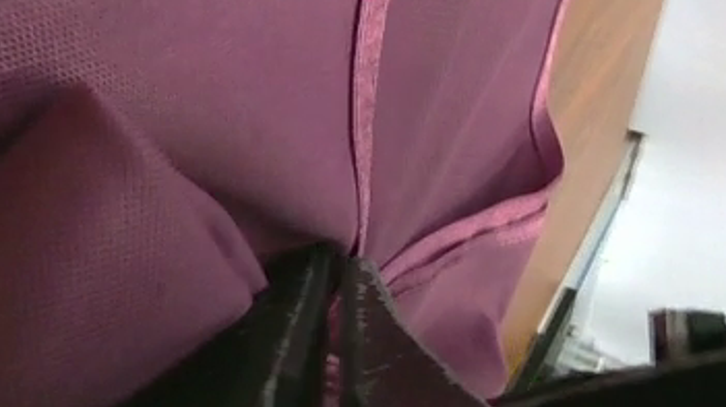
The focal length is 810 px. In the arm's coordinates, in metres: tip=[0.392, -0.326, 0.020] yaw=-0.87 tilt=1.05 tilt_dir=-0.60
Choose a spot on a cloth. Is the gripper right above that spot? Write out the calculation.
Cloth: at (232, 17)
Spot straight below the gripper: (332, 265)
Offset right in the picture ≈ -0.010 m
Offset up in the picture ≈ 0.053 m
Picture right, in the arm's axes = (cos(yaw), sin(yaw)) = (cos(-0.87), sin(-0.87)) = (0.645, -0.764)
Picture up, in the arm's axes = (-sin(yaw), cos(yaw)) = (0.764, 0.645)
Move = offset right × picture right + offset up × picture up = -0.010 × (0.645, -0.764) + 0.053 × (0.764, 0.645) = (0.034, 0.042) m
Target = tip + move = (0.392, -0.326) + (0.034, 0.042) = (0.426, -0.284) m
Distance to move = √(0.034² + 0.042²) = 0.054 m
Lined up (within 0.02 m)? 0.054 ≥ 0.02, so no
